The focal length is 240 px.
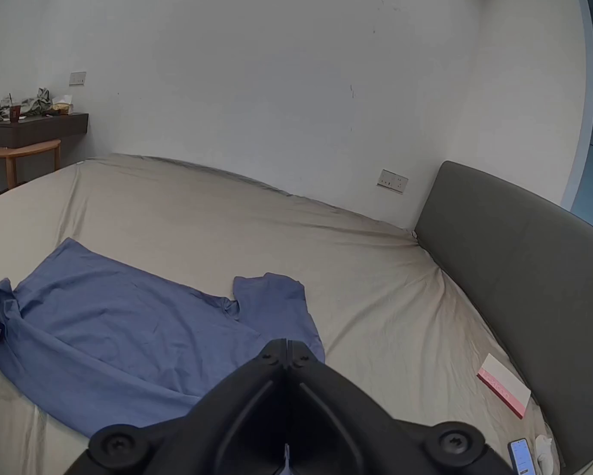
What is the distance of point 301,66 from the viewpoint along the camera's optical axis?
108.1 cm

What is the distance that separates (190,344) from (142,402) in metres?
0.137

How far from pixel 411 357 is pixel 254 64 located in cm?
141.2

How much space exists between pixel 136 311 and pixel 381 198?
1356 mm

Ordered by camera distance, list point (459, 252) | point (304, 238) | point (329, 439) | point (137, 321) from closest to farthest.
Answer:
point (329, 439)
point (137, 321)
point (304, 238)
point (459, 252)

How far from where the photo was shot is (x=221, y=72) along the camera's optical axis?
108.2 cm

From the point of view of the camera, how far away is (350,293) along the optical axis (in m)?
0.669

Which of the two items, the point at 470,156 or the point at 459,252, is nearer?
the point at 459,252

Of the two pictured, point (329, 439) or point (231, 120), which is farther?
point (231, 120)

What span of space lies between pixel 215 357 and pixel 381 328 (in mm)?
403

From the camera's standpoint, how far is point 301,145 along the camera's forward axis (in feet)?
4.178

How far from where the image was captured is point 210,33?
0.972m

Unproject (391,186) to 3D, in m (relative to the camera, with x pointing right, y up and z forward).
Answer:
(0.566, 0.305, 1.369)

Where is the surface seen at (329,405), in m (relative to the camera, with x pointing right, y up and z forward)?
(0.011, -0.052, 0.065)

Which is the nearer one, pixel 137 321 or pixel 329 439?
pixel 329 439

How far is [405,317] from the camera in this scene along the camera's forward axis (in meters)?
0.632

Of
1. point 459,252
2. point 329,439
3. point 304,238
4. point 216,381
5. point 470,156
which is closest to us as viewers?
point 329,439

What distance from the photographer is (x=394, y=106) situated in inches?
45.94

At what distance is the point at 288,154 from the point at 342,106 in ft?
1.292

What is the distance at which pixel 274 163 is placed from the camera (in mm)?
1318

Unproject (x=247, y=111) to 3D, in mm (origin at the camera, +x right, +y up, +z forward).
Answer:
(-258, 678, 1186)

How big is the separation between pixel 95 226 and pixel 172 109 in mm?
924

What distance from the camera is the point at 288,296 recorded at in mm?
567
